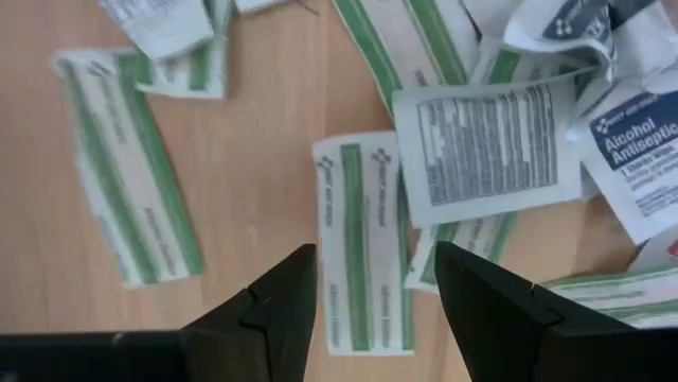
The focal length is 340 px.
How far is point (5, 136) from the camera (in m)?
0.12
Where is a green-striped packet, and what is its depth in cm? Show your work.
Location: (132, 192)
Edge pixels: (87, 49), (161, 281)
Span in the image = sqrt((161 - 87)**2 + (281 - 49)**2) = 244 px
True span ~ 8.7 cm
Distance from the camera = focal length * true span / span in the image = 340 * 8.7 / 244 = 12.1 cm
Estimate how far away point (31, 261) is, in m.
0.14
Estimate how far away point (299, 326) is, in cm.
8.1
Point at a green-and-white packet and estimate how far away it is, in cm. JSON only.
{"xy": [189, 75], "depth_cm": 11.0}
